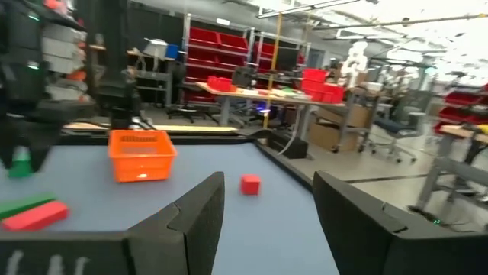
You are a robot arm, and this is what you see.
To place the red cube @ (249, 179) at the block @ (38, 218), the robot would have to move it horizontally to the left in the image.
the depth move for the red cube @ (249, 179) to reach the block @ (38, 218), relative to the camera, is closer
